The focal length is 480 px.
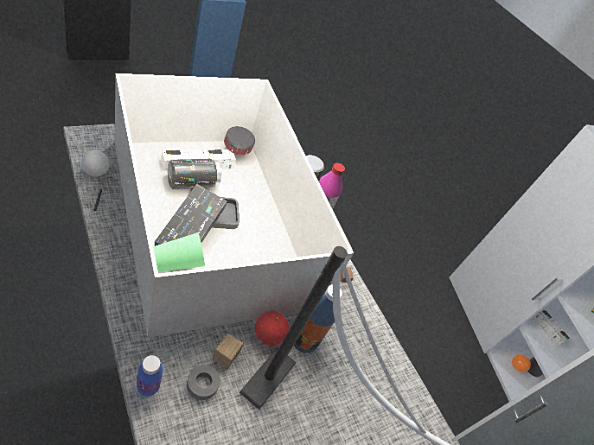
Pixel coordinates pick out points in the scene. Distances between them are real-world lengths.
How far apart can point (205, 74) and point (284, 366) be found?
211.5cm

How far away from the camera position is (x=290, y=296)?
1057mm

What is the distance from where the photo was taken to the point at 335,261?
0.691 metres

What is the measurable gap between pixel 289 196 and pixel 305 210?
9.7 cm

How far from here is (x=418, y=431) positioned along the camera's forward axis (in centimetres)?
79.9

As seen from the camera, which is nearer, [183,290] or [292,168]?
[183,290]

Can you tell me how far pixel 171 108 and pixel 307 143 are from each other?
1554 millimetres

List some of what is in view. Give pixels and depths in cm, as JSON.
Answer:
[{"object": "can", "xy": [239, 140], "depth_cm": 135.3}, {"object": "bottle", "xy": [149, 376], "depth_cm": 85.9}, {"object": "box", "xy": [194, 216], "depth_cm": 113.5}, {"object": "ball", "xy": [95, 163], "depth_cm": 117.5}]

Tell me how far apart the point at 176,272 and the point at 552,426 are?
1.460 metres

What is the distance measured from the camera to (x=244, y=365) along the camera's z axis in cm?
100.7

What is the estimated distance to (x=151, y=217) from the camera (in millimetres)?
1184

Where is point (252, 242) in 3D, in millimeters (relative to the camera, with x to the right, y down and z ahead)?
(-114, 50, 1223)

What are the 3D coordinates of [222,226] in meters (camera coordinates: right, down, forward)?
(-0.188, 0.011, 1.220)

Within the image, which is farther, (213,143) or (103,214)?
(213,143)

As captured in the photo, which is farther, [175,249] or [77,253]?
[77,253]

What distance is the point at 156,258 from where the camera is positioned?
1.017 m

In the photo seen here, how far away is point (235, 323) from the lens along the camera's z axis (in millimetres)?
1064

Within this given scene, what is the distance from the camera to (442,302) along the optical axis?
7.475 feet
